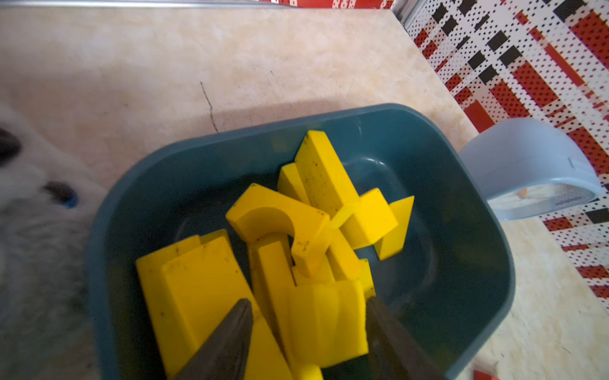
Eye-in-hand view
Question: The yellow block @ (x=390, y=246) is fixed in place; which horizontal direction should the yellow brick @ (x=263, y=212) be shifted to reach it?
Answer: right

Question: After a forward step of 2.2 centimetres, would the gripper's fingertips sit beyond the yellow brick @ (x=263, y=212)?
Answer: no

